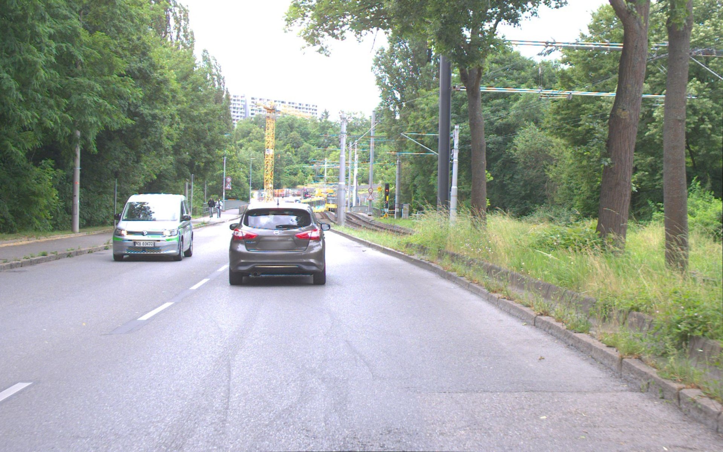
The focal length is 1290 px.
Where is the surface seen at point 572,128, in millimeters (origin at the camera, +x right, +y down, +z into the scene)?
(11471, -4939, 69198)

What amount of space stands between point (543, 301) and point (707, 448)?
899 cm

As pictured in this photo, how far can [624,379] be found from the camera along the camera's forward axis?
37.3ft

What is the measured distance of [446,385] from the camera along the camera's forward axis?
1093 centimetres

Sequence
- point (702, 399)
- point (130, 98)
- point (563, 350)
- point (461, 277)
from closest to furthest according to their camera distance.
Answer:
point (702, 399) < point (563, 350) < point (461, 277) < point (130, 98)

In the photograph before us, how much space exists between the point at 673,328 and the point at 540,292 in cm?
682

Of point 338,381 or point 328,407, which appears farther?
point 338,381

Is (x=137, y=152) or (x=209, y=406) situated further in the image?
(x=137, y=152)

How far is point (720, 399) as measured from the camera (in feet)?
29.9

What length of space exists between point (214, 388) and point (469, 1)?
16780mm

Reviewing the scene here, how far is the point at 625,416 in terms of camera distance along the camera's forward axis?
930cm

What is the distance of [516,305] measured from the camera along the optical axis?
18.2 metres

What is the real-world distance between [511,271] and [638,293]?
7820 mm

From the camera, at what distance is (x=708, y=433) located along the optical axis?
8.63 metres

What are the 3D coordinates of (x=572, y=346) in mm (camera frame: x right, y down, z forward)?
(2301, 1337, 13879)

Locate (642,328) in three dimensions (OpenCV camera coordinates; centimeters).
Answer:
(285, 107, 1298)

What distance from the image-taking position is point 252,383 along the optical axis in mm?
10843

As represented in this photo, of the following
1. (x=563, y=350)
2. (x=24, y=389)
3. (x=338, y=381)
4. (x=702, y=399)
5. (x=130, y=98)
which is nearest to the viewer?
(x=702, y=399)

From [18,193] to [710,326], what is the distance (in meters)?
40.7

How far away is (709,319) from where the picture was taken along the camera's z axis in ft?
35.8

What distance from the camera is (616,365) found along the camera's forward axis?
11.9 metres

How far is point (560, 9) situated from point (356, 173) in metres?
48.2

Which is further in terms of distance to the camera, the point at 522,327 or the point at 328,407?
the point at 522,327
